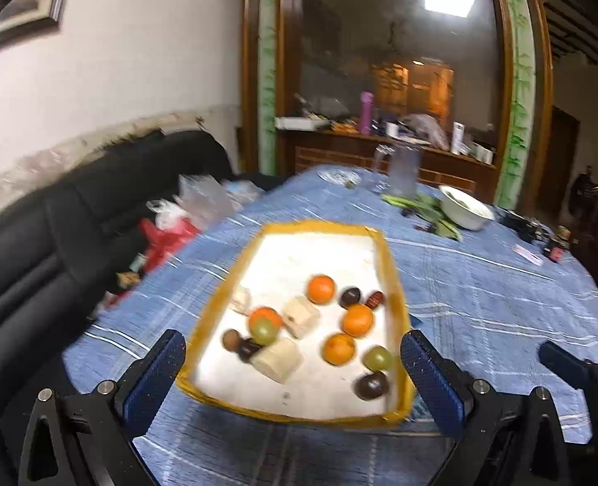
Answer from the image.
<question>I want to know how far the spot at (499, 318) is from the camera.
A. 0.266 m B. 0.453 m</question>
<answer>A. 0.266 m</answer>
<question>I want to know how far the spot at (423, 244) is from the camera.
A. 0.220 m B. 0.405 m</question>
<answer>B. 0.405 m</answer>
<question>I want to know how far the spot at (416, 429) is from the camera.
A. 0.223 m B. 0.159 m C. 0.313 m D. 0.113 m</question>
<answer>B. 0.159 m</answer>
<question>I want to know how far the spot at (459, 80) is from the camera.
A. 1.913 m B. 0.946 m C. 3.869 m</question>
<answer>B. 0.946 m</answer>
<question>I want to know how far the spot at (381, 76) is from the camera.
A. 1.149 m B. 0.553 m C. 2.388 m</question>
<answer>A. 1.149 m</answer>
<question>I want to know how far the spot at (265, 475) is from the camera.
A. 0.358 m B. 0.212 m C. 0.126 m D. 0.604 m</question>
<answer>C. 0.126 m</answer>
